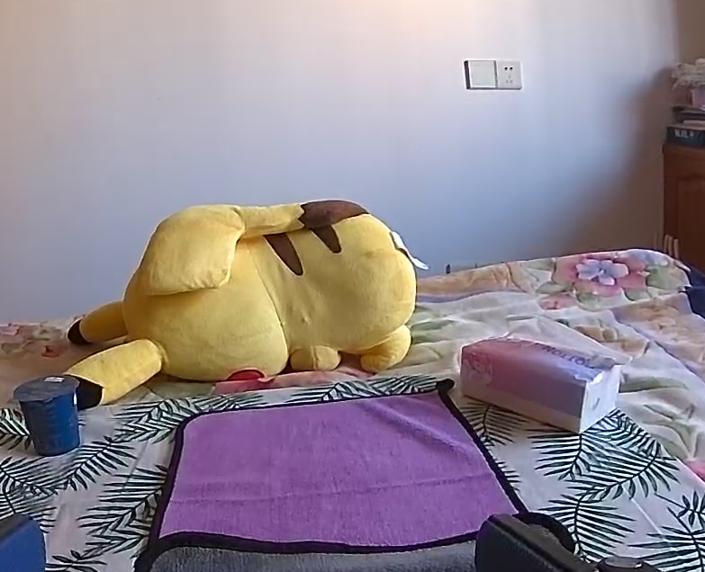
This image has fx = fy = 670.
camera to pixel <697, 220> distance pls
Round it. 183 centimetres
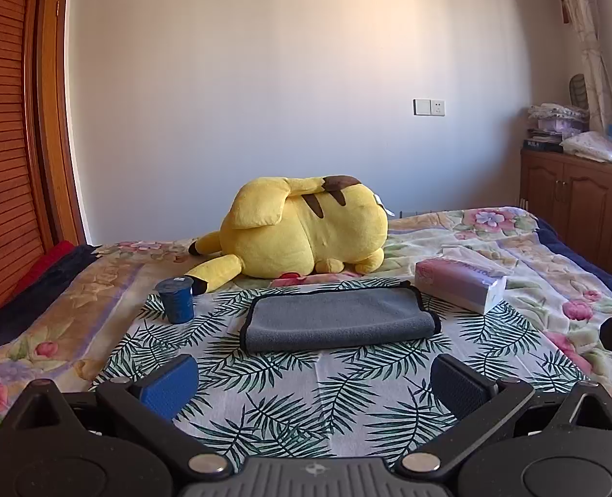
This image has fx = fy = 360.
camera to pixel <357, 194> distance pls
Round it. 82 centimetres
